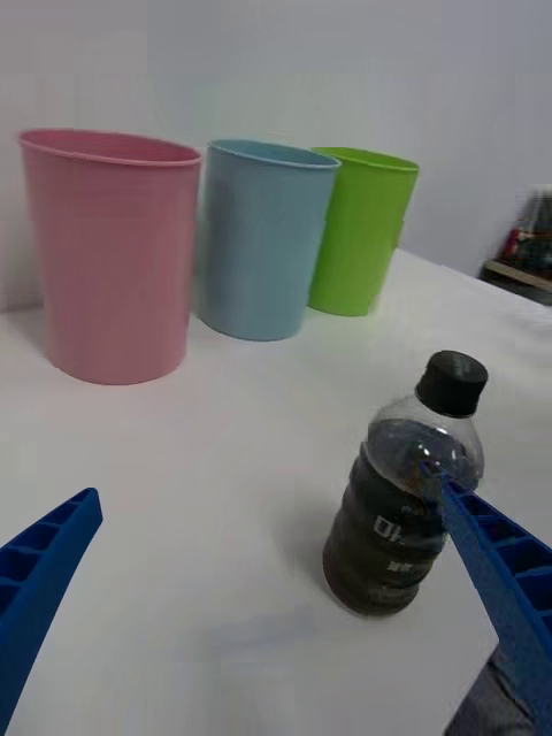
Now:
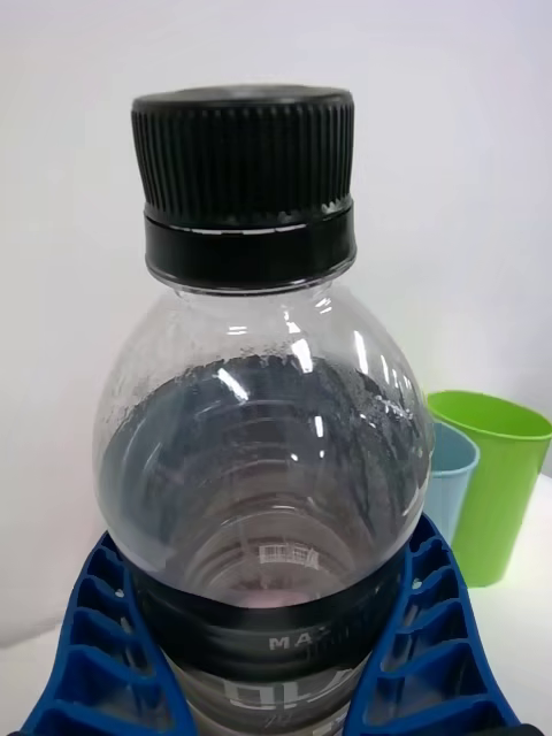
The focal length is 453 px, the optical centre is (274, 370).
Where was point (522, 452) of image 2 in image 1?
[389, 182]
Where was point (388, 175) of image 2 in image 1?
out of view
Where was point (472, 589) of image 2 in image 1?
[344, 316]
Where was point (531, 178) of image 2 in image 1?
out of view
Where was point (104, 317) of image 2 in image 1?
out of view
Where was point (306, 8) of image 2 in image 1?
out of view
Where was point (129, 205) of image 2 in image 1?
out of view
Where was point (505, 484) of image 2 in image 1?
[374, 214]
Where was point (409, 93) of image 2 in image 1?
out of view
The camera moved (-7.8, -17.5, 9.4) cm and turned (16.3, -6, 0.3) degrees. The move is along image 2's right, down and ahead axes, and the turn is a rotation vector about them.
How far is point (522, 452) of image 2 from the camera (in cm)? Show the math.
Match in image 1: (389, 182)
Lens distortion: small
Corrected for the turn = (389, 182) rotated by (-16.3, 6, -0.3) degrees = (430, 316)
Shift in y = 316 - 452 = -136 px
Pixels from centre = 316 - 370 = -54 px
Depth = (focal length * move down - pixels from centre * move ahead) / shift = (453 * (-17.5) - (-54) * 9.4) / (-136) = (-7927.5 - (-507.6)) / (-136) = -7419.9 / (-136) = 54.6 cm
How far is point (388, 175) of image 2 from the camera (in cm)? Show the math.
Match in image 1: out of view, so can't triangulate
Depth by eye: about 56.3 cm
